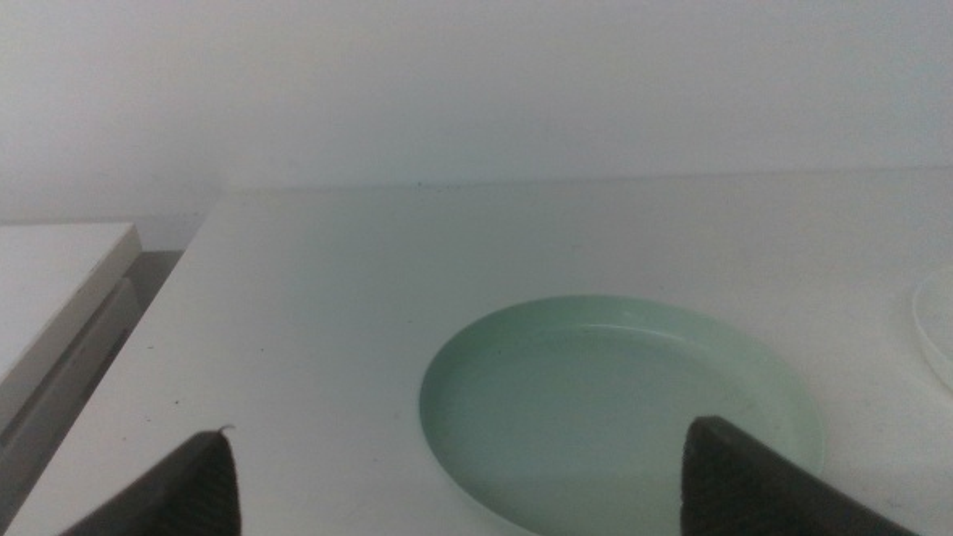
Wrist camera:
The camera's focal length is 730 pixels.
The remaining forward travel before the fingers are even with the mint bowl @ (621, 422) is 221mm.
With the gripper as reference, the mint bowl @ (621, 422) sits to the right.
